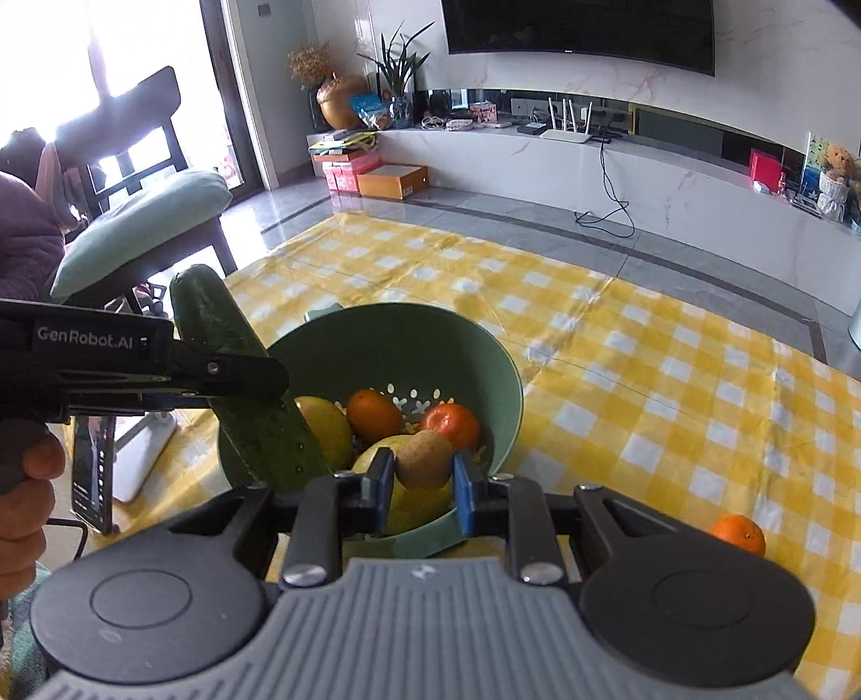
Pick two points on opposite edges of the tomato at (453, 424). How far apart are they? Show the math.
Physical size ≈ 4.1 cm
Edge pixels: (429, 409), (478, 439)
Apparent size = √((478 − 429)² + (439 − 409)²) = 57 px
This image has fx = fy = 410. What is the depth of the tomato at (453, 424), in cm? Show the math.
Distance from the camera = focal length × physical size ÷ apparent size = 410 × 4.1 ÷ 57 = 29.5 cm
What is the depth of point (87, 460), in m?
0.243
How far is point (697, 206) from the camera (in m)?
1.165
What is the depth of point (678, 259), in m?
1.205
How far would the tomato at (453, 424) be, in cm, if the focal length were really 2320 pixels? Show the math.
Distance from the camera = focal length × physical size ÷ apparent size = 2320 × 4.1 ÷ 57 = 166.9 cm
